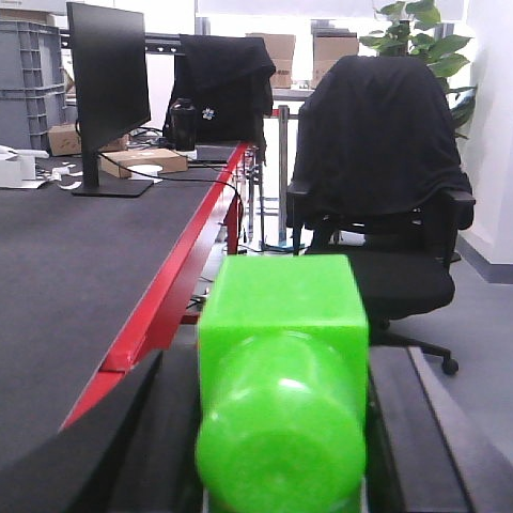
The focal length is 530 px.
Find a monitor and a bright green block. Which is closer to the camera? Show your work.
Monitor: pixel (106, 92), depth ≈ 127.6 cm
Bright green block: pixel (281, 310), depth ≈ 9.3 cm
Comparison: 9.3 < 127.6
Answer: bright green block
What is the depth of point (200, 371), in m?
0.09
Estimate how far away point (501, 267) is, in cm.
274.3
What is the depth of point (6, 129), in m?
1.84
